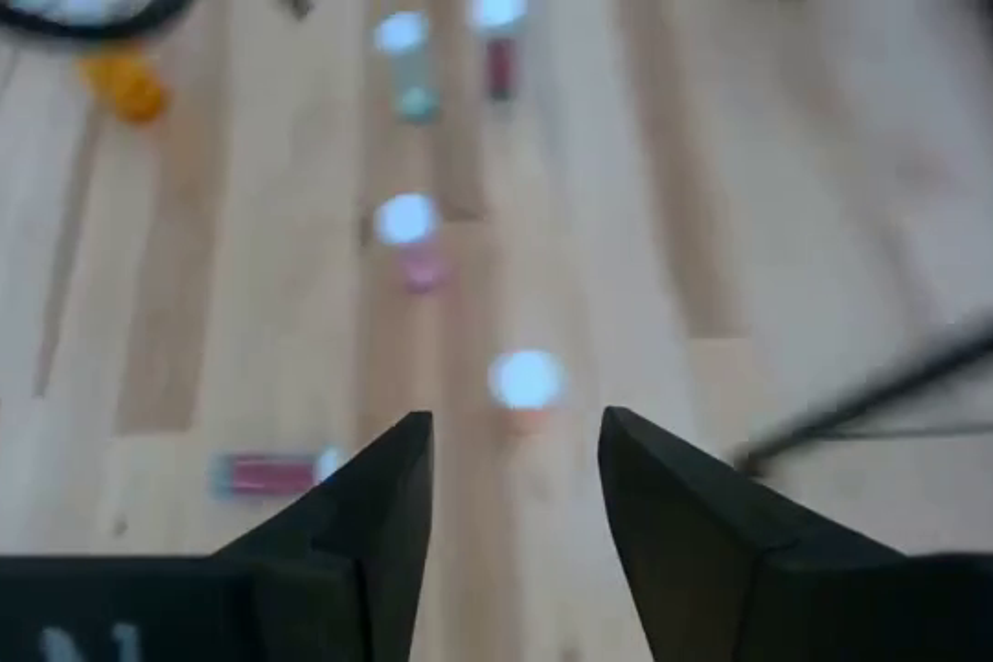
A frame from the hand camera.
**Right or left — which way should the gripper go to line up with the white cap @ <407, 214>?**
left

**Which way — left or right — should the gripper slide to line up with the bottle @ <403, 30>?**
left

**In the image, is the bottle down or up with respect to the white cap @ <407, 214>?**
up

